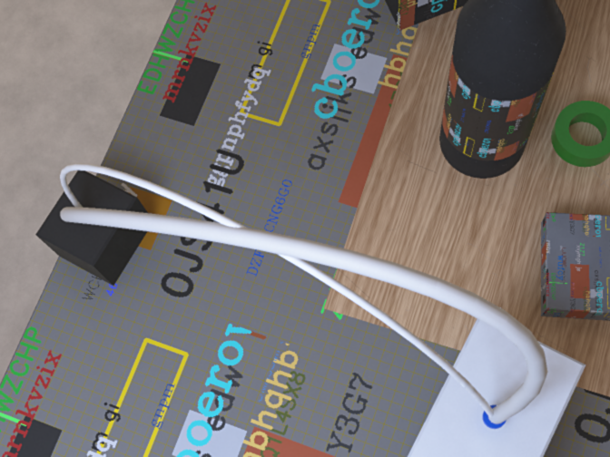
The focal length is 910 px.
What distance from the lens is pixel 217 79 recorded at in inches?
33.92

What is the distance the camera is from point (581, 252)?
2.467ft

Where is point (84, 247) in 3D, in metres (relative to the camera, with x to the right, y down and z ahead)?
(-0.182, 0.015, 0.746)

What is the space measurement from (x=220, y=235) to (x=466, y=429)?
0.237m

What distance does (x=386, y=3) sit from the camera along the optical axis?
2.864 ft

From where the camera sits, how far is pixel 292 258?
0.497 metres

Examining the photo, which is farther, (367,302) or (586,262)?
(586,262)

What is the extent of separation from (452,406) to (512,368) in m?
0.050

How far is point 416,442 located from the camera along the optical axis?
2.048 feet

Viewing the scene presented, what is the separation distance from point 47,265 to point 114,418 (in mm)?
944

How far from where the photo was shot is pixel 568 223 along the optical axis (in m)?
0.761

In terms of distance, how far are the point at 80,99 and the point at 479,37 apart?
1269 mm

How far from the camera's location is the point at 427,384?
75.3cm

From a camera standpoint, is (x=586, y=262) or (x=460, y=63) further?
(x=586, y=262)

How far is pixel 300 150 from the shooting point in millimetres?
831

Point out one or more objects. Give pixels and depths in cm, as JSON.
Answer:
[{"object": "box", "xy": [588, 267], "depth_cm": 74.7}]

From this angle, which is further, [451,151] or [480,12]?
[451,151]

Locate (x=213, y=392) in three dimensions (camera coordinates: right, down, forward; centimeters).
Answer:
(-7.7, 13.8, 76.4)
